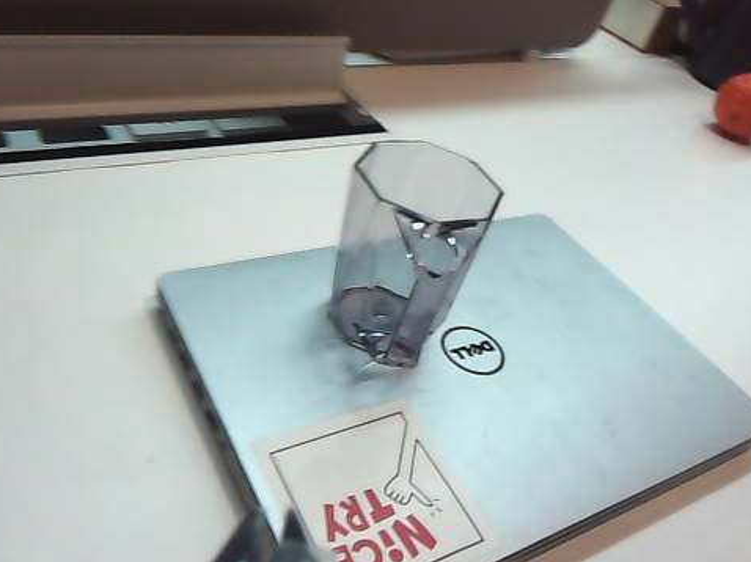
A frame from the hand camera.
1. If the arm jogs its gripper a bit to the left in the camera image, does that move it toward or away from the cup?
away from
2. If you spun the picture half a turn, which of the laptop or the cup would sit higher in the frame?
the laptop
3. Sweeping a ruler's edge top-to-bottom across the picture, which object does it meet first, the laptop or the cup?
the cup
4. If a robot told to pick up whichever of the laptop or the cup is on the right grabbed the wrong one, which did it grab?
the cup
